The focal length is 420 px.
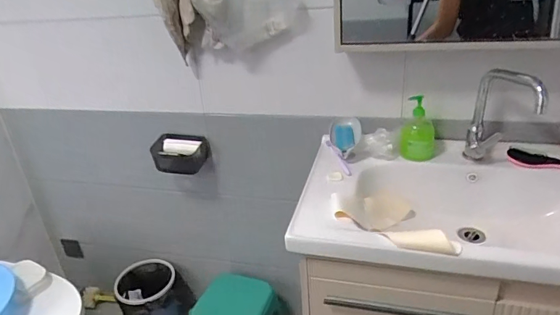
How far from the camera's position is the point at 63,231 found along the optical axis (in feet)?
5.198

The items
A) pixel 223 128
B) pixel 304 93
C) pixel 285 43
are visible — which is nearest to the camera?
pixel 285 43

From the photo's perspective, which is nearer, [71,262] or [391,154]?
[391,154]

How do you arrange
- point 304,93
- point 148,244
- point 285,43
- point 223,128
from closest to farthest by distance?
point 285,43
point 223,128
point 304,93
point 148,244

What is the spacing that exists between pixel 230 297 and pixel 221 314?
0.069 m

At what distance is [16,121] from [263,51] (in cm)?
88.3

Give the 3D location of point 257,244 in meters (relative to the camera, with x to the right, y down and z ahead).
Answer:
(-0.082, 0.316, 1.526)

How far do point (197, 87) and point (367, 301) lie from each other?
767mm

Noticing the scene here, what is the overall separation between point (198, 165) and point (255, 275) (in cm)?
48.9

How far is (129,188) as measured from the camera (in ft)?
4.716

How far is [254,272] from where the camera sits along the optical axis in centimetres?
144.9

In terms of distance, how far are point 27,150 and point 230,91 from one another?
29.32 inches

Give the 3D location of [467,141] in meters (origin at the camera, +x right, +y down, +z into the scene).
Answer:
(0.455, -0.038, 1.012)

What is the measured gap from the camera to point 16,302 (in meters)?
1.136

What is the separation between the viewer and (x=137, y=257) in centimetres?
158.2

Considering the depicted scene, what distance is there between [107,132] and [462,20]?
4.318 feet

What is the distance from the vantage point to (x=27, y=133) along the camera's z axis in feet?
4.555

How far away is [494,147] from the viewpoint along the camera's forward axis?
39.54 inches

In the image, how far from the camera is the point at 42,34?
1.174m

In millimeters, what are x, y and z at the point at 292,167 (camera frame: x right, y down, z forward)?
(40, 30, 1311)

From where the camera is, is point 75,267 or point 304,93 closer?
point 304,93

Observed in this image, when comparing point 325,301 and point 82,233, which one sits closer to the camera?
point 325,301

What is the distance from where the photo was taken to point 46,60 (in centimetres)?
124.3
